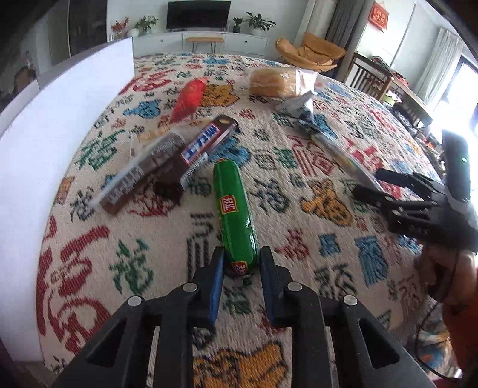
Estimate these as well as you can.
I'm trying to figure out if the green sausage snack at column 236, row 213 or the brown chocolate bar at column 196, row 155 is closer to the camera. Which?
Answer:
the green sausage snack
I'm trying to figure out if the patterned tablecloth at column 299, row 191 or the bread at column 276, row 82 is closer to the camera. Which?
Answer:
the patterned tablecloth
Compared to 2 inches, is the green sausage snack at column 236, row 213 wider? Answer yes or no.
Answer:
no
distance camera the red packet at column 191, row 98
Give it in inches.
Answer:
roughly 7.4 inches
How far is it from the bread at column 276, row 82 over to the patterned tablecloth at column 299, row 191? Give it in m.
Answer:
roughly 0.161 metres
